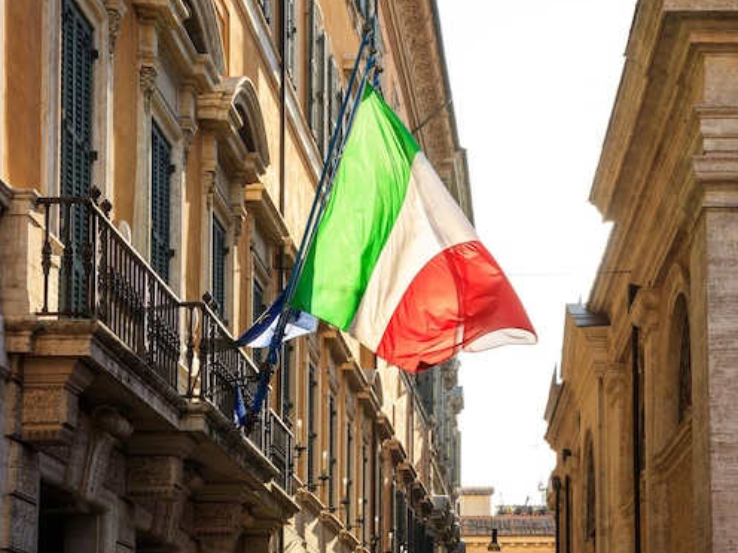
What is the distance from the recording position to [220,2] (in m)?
22.5

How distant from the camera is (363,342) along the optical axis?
1771 cm

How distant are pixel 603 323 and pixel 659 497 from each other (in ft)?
27.5

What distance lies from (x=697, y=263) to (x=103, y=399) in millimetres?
9280

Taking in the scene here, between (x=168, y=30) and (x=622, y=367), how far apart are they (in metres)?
18.9

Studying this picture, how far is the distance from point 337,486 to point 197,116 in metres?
13.8

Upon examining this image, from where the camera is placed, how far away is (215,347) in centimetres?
1964

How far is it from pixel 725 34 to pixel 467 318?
6.29 meters

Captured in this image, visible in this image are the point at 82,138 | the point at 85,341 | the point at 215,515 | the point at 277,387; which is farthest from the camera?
the point at 277,387

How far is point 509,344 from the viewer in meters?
17.5

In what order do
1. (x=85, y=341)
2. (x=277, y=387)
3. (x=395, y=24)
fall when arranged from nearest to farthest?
1. (x=85, y=341)
2. (x=277, y=387)
3. (x=395, y=24)

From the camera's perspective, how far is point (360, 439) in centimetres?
3846

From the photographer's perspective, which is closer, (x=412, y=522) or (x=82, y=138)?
(x=82, y=138)

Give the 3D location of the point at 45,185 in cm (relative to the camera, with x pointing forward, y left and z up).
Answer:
(1512, 230, 65)

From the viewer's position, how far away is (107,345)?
1440 cm

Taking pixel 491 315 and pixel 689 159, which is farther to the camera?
pixel 689 159

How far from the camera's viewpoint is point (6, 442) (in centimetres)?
1416

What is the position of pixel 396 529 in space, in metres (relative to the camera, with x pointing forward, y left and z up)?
(45.90, -0.60, -5.49)

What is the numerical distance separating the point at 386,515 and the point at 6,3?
30.5 metres

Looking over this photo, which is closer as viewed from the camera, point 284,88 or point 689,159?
point 689,159

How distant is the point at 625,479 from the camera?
3619 centimetres

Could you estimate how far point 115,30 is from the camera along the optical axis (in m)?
17.6

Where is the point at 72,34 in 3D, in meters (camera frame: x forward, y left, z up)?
(16.25, 2.27, 1.85)
